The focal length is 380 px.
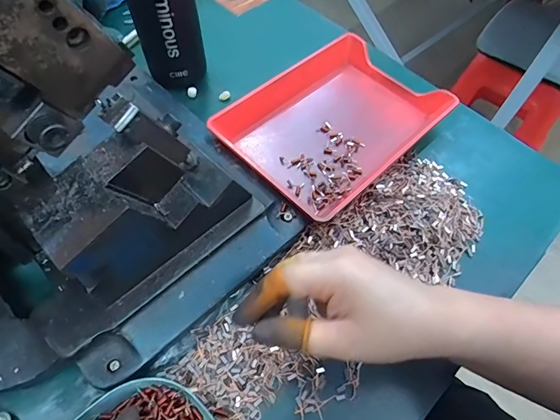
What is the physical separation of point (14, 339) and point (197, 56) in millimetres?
355

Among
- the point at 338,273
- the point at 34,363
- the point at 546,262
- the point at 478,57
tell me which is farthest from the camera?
the point at 546,262

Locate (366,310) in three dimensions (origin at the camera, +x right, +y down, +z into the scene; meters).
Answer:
(0.053, 0.061, 0.228)

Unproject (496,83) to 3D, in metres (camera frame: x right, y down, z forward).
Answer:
(0.636, -0.371, 1.090)

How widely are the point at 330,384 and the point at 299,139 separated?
26.1 centimetres

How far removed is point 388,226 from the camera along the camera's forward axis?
371 millimetres

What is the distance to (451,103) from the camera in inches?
17.22

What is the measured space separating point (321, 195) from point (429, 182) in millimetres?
122

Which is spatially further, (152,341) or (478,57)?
(478,57)

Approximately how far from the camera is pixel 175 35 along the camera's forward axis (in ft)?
1.372

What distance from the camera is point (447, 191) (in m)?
0.401

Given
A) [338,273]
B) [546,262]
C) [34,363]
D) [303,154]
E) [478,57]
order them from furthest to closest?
[546,262]
[478,57]
[303,154]
[34,363]
[338,273]

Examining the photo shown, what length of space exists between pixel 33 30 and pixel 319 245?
269mm

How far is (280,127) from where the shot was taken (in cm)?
44.7

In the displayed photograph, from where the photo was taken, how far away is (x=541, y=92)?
103.0 centimetres

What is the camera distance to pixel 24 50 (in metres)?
0.163

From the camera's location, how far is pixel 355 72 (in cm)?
49.8

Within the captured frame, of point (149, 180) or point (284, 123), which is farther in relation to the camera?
point (284, 123)

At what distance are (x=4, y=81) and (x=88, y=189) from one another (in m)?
0.094

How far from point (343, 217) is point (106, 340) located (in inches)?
9.20

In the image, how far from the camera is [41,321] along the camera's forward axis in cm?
29.4

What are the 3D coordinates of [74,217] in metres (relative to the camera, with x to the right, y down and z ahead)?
(-0.131, 0.004, 0.244)

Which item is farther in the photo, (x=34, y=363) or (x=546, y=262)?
(x=546, y=262)
